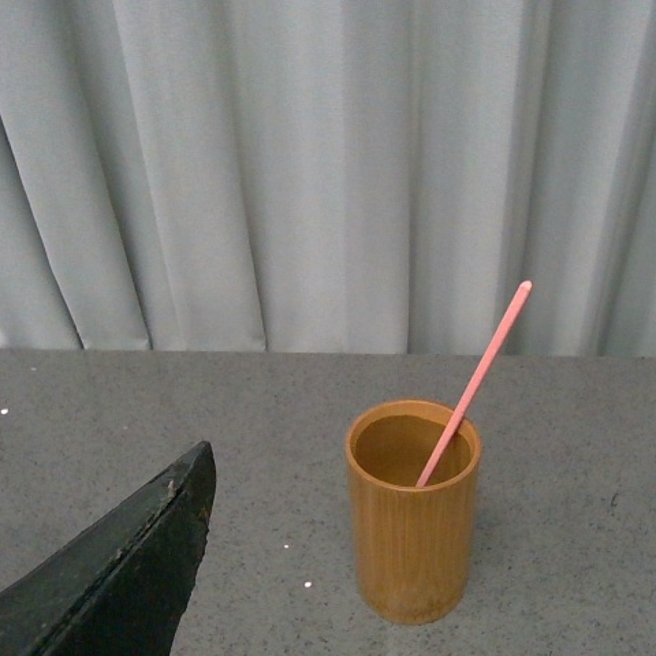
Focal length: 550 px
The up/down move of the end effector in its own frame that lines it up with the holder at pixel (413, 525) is 18.2 centimetres down.
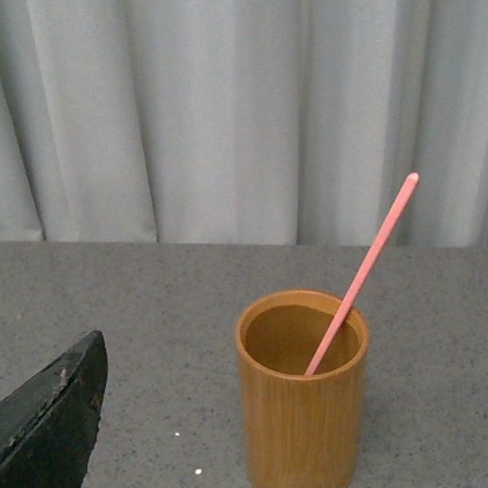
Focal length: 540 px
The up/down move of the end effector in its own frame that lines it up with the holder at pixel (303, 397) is 16.8 centimetres down.
